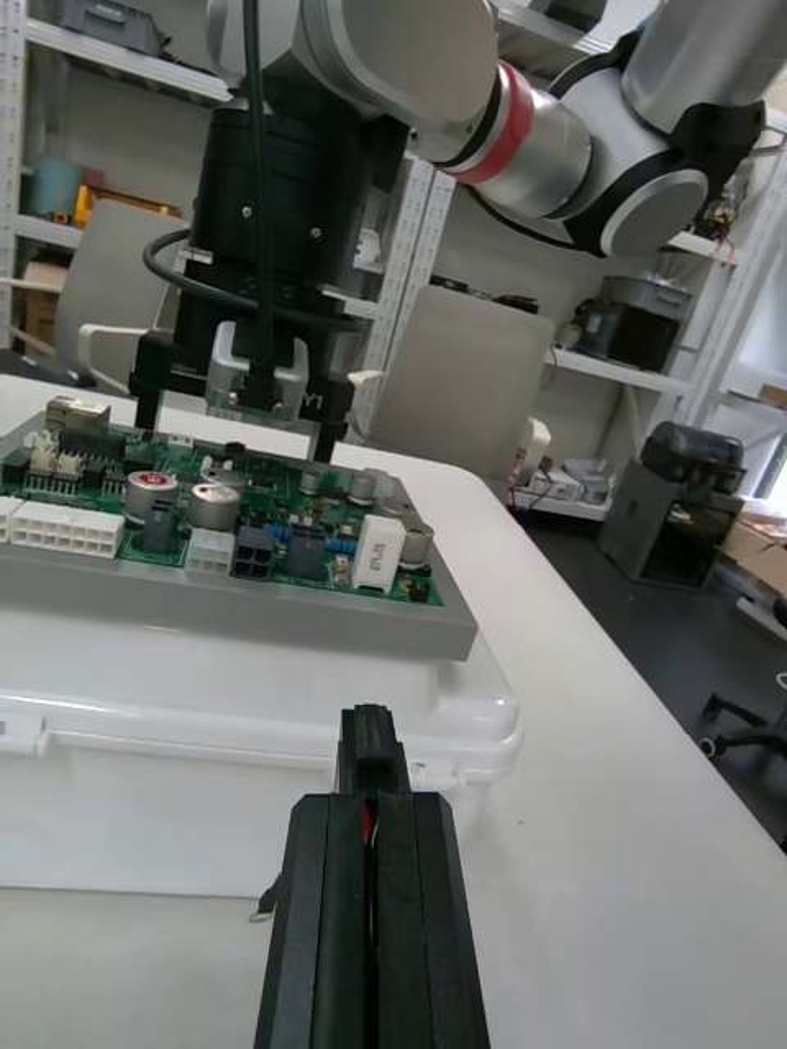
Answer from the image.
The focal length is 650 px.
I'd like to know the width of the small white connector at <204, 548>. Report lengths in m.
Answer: 0.014 meters
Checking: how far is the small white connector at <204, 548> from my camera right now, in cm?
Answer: 21.4 centimeters
